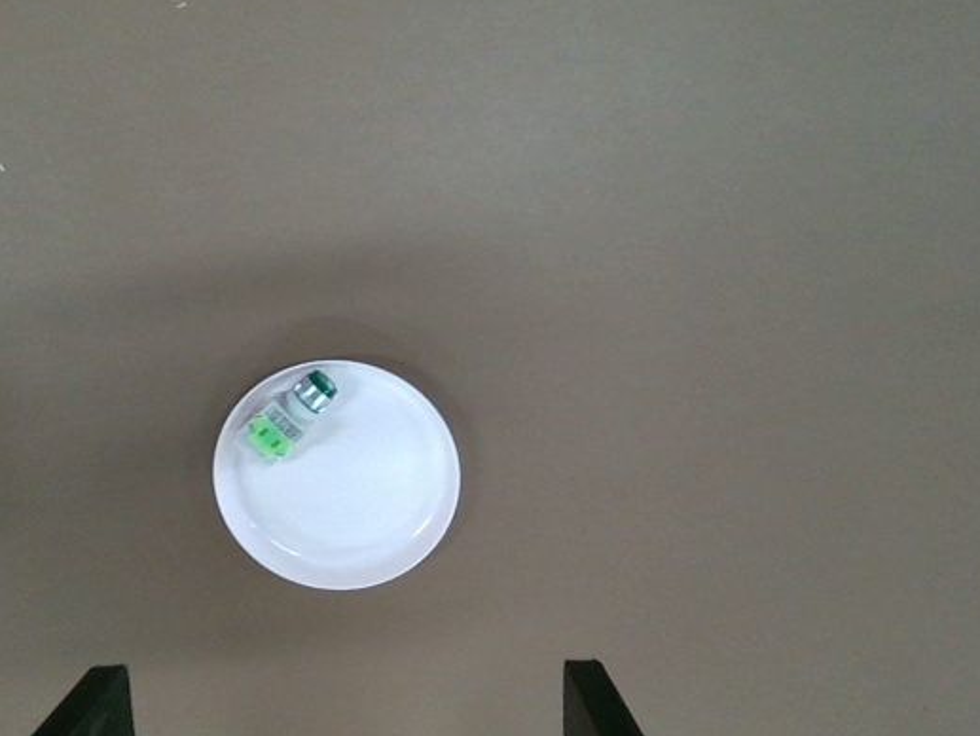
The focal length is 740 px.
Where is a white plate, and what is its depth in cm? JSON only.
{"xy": [344, 515], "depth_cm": 57.3}
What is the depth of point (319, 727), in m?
0.64
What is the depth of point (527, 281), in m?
0.52
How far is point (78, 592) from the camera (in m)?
0.60
